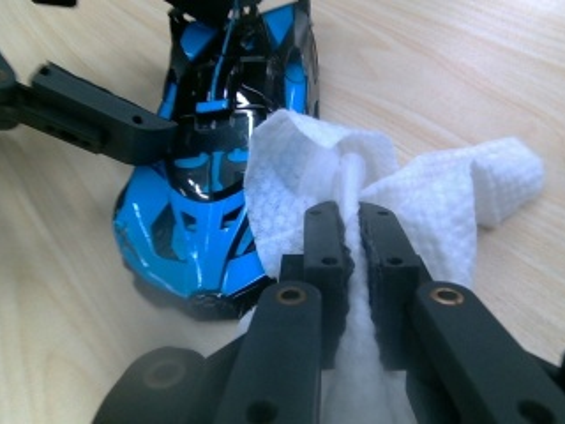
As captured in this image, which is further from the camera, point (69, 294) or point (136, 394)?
point (69, 294)

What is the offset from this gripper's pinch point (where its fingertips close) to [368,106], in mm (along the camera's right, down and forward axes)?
(20, -53, 55)

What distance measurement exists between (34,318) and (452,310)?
0.14m

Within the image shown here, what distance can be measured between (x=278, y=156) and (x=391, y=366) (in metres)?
0.05

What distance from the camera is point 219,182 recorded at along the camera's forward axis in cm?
12.7

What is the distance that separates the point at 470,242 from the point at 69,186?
0.17 meters

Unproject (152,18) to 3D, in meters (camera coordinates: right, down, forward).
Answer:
(-0.085, -0.128, 0.260)

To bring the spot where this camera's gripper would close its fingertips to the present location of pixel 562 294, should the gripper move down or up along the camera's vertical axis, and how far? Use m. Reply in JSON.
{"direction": "down", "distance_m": 0.018}

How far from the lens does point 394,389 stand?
0.07m

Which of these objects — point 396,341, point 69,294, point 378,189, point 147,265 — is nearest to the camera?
point 396,341

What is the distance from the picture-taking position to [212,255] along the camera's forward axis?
11.7 cm

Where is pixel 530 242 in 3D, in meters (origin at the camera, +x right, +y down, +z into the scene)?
(0.079, 0.010, 0.115)

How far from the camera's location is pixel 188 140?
14.0cm

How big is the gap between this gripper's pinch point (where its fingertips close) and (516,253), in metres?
0.06

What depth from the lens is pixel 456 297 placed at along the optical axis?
65mm

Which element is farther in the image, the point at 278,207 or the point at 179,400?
the point at 278,207

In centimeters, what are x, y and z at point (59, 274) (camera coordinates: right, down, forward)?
(-8.5, 2.4, 15.3)

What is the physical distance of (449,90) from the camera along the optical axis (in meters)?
0.16

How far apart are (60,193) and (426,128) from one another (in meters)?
0.16

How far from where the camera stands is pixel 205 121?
13.5 centimetres

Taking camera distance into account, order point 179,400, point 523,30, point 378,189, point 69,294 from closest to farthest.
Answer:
1. point 179,400
2. point 378,189
3. point 69,294
4. point 523,30

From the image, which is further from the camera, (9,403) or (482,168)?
(9,403)

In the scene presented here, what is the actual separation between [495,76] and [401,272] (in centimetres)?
13.4

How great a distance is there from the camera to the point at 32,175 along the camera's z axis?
19.2 cm

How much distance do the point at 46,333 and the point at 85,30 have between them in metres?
0.22

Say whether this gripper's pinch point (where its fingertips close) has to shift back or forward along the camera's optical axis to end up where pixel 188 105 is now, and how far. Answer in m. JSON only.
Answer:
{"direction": "forward", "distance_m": 0.029}

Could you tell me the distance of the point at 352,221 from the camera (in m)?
0.09
